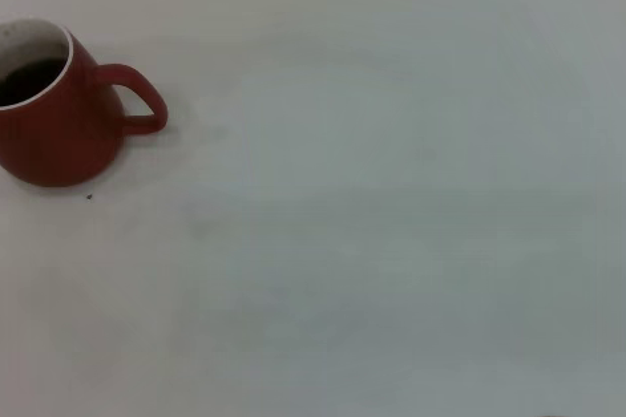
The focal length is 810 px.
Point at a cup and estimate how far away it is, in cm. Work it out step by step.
Pixel: (59, 125)
Edge pixels: (77, 40), (77, 182)
Apparent size = 182 - 40 = 142 px
True size ≈ 10.0 cm
Distance from the camera = focal length * true size / apparent size = 810 * 10.0 / 142 = 57.0 cm
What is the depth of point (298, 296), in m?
0.523
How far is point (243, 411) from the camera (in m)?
0.487
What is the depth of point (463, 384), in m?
0.491
